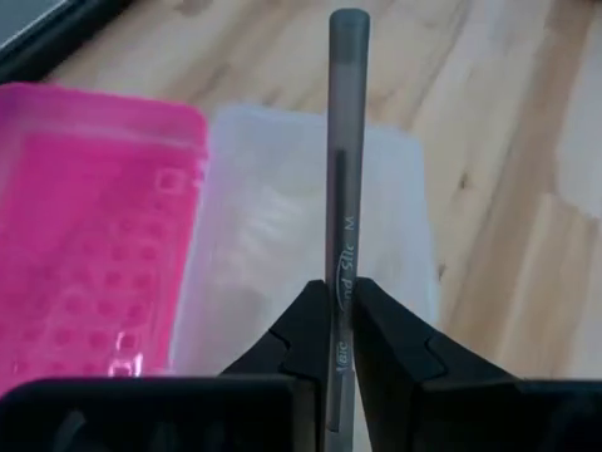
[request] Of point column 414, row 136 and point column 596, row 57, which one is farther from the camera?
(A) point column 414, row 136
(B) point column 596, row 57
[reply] (B) point column 596, row 57
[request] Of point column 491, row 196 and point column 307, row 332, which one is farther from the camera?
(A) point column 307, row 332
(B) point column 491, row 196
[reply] (B) point column 491, row 196
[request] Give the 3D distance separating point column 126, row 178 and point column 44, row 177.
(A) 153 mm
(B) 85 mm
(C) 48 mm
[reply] (C) 48 mm
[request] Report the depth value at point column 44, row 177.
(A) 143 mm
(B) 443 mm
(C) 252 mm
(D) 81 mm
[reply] (C) 252 mm
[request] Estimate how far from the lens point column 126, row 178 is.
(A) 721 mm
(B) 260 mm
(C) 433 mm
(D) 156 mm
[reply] (B) 260 mm
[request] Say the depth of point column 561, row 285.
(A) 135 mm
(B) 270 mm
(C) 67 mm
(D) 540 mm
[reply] (B) 270 mm
